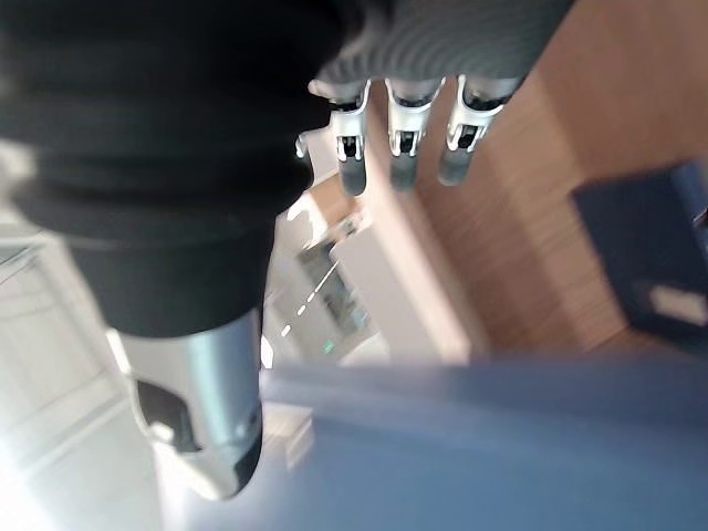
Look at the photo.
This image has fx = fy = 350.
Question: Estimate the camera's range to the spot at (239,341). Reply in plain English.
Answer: Looks like 71mm.

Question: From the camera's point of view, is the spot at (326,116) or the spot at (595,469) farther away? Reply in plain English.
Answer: It's the spot at (595,469).

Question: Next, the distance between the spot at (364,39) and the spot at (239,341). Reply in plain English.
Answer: Approximately 68mm.

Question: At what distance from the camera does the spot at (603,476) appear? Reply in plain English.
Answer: Estimated at 133mm.

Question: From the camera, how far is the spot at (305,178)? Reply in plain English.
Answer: 68mm.

